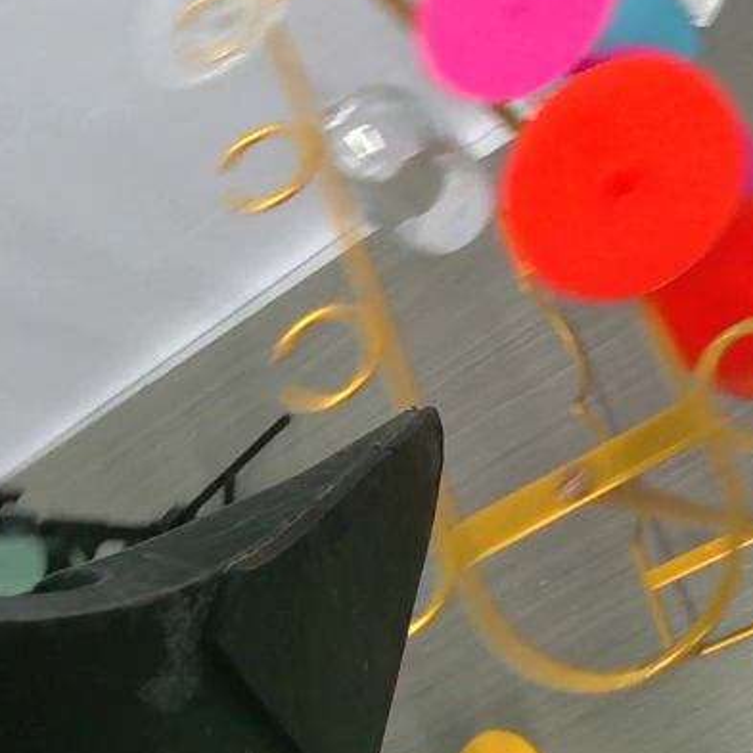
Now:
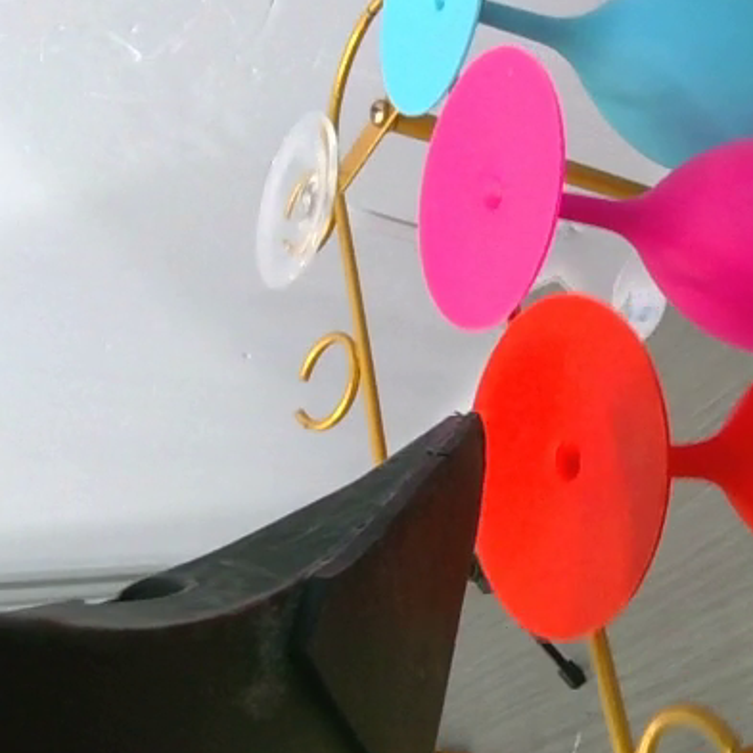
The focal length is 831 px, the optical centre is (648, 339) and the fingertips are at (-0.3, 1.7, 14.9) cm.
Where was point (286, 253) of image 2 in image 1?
[182, 59]
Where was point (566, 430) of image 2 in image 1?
[621, 164]
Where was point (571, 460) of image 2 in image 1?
[623, 184]
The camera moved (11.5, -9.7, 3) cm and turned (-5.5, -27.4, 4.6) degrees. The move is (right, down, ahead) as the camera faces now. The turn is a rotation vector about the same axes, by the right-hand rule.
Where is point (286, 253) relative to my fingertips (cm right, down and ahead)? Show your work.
Same point in image 1: (182, 59)
Lens distortion: small
Without the rotation = (182, 59) rotated by (5.5, 27.4, -4.6) degrees = (593, 31)
Disparity in x = 593 - 286 = 307 px
Pixels from centre = 593 - 648 = -55 px
Depth = (focal length * move right - pixels from centre * move ahead) / disparity = (831 * 11.5 - (-55) * 3) / 307 = (9556.5 - (-165)) / 307 = 9721.5 / 307 = 31.7 cm
Right of the camera = (x - centre x) * depth / focal length = (286 - 648) * 31.7 / 831 = -13.8 cm
Down from the camera = (y - centre y) * depth / focal length = (253 - 339) * 31.7 / 831 = -3.3 cm
From the fingertips = (right, down, depth) - fingertips = (-13.8, -3.3, 31.7) - (-0.3, 1.7, 14.9) = (-13.5, -5.0, 16.8) cm
Between the fingers? no
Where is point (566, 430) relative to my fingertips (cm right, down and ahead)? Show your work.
Same point in image 1: (621, 164)
Lens distortion: small
Without the rotation = (621, 164) rotated by (5.5, 27.4, -4.6) degrees = (1030, 40)
Disparity in x = 1030 - 566 = 464 px
Pixels from centre = 1030 - 648 = 382 px
Depth = (focal length * move right - pixels from centre * move ahead) / disparity = (831 * 11.5 - 382 * 3) / 464 = (9556.5 - 1146) / 464 = 8410.5 / 464 = 18.1 cm
Right of the camera = (x - centre x) * depth / focal length = (566 - 648) * 18.1 / 831 = -1.8 cm
Down from the camera = (y - centre y) * depth / focal length = (430 - 339) * 18.1 / 831 = 2.0 cm
From the fingertips = (right, down, depth) - fingertips = (-1.8, 2.0, 18.1) - (-0.3, 1.7, 14.9) = (-1.5, 0.3, 3.2) cm
Between the fingers? no
